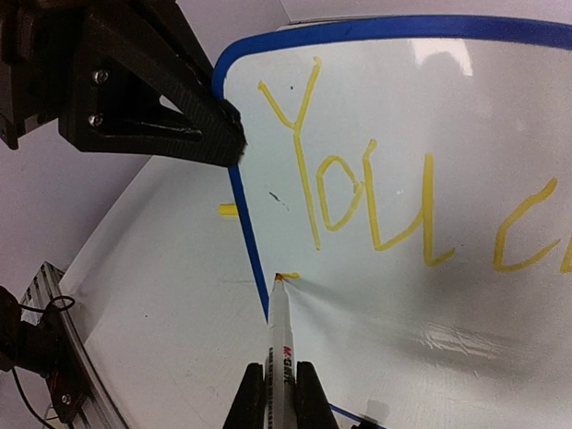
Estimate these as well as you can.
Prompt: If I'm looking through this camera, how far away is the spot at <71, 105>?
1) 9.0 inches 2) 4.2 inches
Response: 2

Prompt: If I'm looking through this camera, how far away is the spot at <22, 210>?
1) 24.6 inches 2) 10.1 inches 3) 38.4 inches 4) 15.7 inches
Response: 4

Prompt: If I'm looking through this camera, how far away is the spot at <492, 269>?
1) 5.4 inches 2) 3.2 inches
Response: 2

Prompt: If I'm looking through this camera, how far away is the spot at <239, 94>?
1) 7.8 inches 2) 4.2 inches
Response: 2

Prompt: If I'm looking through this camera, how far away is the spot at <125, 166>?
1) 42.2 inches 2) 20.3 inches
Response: 2

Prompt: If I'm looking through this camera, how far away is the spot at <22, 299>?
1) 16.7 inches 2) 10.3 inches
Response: 1

